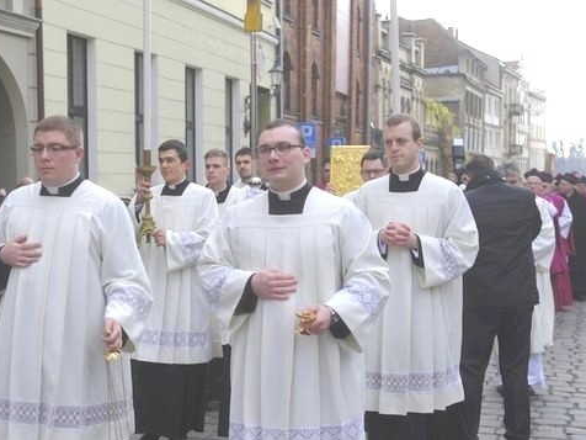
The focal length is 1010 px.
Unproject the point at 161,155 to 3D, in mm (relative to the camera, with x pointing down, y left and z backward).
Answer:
(-459, 941, -7232)

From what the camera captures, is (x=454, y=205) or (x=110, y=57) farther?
(x=110, y=57)

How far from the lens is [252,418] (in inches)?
173

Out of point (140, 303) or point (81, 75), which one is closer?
point (140, 303)

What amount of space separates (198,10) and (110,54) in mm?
4948

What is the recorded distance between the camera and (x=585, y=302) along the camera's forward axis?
1628cm

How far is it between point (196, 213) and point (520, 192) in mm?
2271

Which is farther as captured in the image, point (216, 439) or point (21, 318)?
point (216, 439)

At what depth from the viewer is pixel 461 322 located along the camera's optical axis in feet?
19.4

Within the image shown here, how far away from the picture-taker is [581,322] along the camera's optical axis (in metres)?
13.9

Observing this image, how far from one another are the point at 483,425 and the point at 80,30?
12191mm

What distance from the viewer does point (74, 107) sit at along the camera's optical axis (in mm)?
17840

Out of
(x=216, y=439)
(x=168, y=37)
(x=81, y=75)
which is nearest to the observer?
(x=216, y=439)

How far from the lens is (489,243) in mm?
6496

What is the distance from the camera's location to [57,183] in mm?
4803

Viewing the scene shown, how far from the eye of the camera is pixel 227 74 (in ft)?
83.3

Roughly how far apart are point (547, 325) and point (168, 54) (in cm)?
1375

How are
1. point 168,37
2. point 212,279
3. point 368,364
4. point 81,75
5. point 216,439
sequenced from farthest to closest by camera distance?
point 168,37 > point 81,75 > point 216,439 > point 368,364 > point 212,279

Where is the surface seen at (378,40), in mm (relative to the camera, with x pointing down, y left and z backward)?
(-8738, -4153, -49349)

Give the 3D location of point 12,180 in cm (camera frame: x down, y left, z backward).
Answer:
(-64, 457, -1638)

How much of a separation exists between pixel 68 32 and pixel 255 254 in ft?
46.4

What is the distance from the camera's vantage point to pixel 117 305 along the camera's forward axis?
4613 millimetres

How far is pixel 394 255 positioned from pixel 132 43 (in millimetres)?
14958
